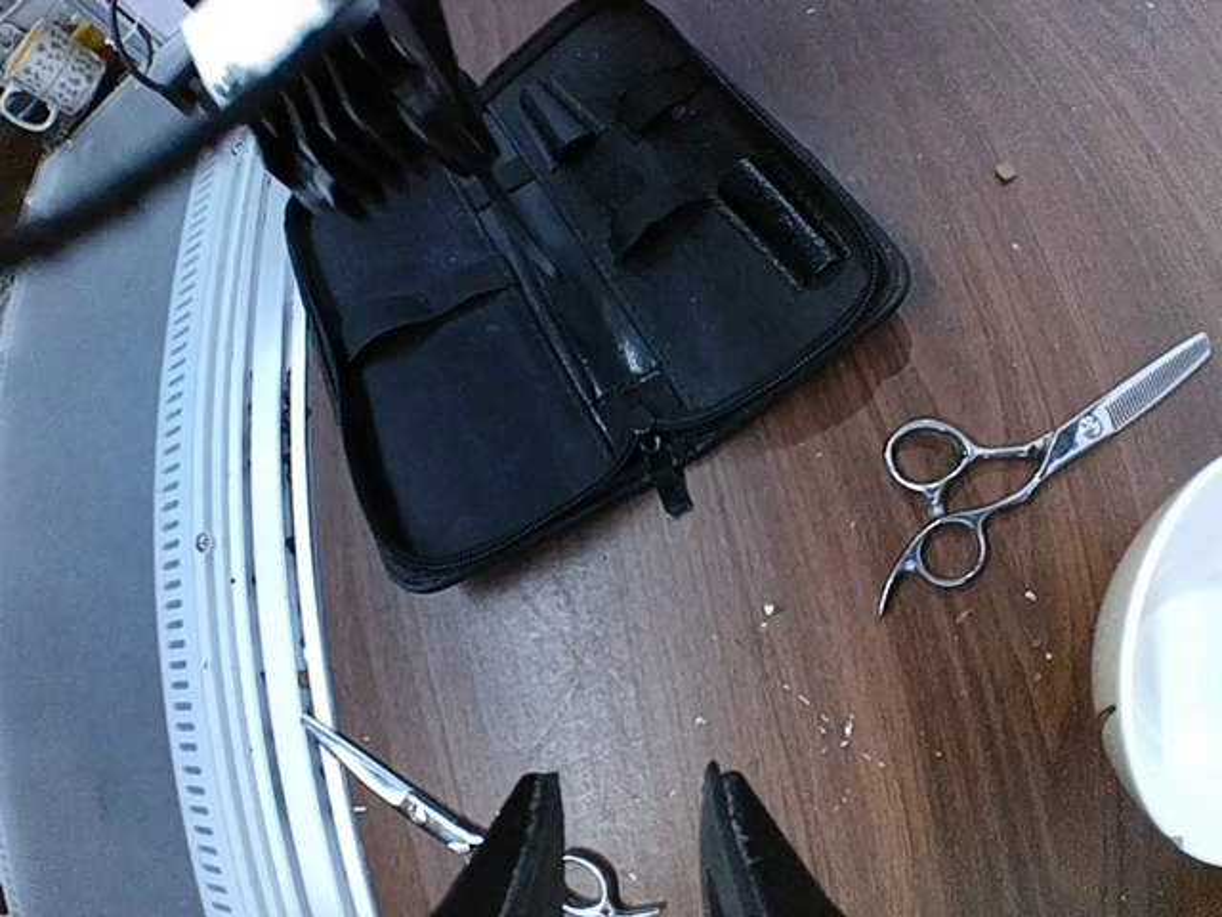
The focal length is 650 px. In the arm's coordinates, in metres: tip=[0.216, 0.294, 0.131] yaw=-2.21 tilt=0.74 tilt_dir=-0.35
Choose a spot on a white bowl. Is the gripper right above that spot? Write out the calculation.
White bowl: pixel (1159, 619)
Spot straight below the gripper: (722, 716)
Gap right in the picture ≈ 0.155 m
Gap up in the picture ≈ 0.017 m
Picture right, in the arm's axes = (cos(yaw), sin(yaw)) = (cos(-2.21), sin(-2.21)) = (-0.597, -0.803)
Picture up, in the arm's axes = (-sin(yaw), cos(yaw)) = (0.803, -0.597)
Move = gap right × picture right + gap up × picture up = 0.155 × (-0.597, -0.803) + 0.017 × (0.803, -0.597) = (-0.079, -0.135) m
New position = tip + move = (0.216, 0.294) + (-0.079, -0.135) = (0.137, 0.159) m
Distance to move = √((-0.079)² + (-0.135)²) = 0.156 m
Lined up (within 0.02 m)? 0.156 ≥ 0.02, so no
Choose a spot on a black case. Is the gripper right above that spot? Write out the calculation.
Black case: pixel (531, 358)
Spot straight below the gripper: (722, 716)
Gap right in the picture ≈ -0.064 m
Gap up in the picture ≈ 0.132 m
Picture right, in the arm's axes = (cos(yaw), sin(yaw)) = (cos(-2.21), sin(-2.21)) = (-0.597, -0.803)
Picture up, in the arm's axes = (-sin(yaw), cos(yaw)) = (0.803, -0.597)
Move = gap right × picture right + gap up × picture up = -0.064 × (-0.597, -0.803) + 0.132 × (0.803, -0.597) = (0.144, -0.027) m
New position = tip + move = (0.216, 0.294) + (0.144, -0.027) = (0.360, 0.267) m
Distance to move = √(0.144² + (-0.027)²) = 0.147 m
Lined up (within 0.02 m)? 0.147 ≥ 0.02, so no
